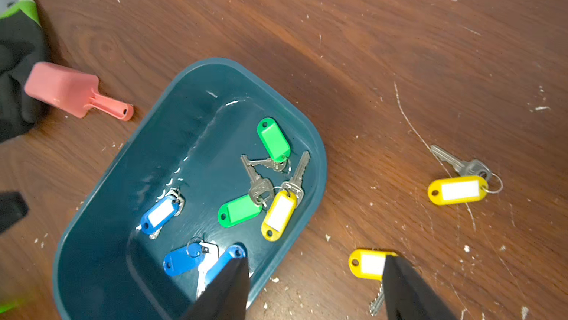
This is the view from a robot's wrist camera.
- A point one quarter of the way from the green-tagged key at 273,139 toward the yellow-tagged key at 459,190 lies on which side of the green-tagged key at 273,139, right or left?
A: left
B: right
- B
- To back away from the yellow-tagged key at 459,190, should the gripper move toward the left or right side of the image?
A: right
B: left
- B
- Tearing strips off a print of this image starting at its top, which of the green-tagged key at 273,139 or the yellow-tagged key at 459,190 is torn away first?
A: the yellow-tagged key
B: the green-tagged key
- B
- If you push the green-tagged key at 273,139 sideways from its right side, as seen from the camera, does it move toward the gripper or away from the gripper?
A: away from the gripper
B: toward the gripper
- A
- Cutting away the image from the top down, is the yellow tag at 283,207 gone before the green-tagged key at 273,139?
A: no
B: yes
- A
